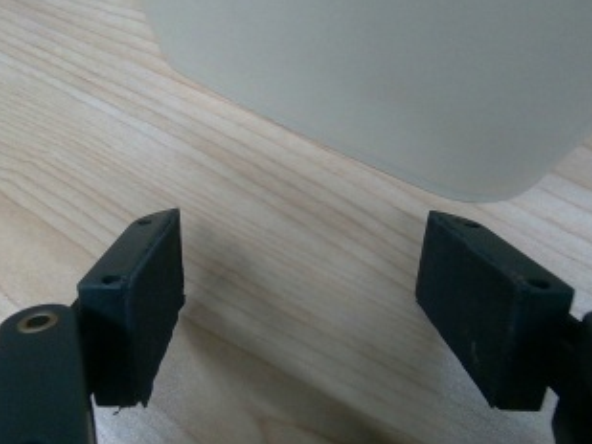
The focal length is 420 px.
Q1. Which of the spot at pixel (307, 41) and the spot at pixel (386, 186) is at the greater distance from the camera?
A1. The spot at pixel (386, 186)

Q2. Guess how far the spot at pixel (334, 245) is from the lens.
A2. 11.8 centimeters

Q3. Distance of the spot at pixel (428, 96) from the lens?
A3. 9.6 centimeters

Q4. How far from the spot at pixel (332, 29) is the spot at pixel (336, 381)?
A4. 8.3 centimeters

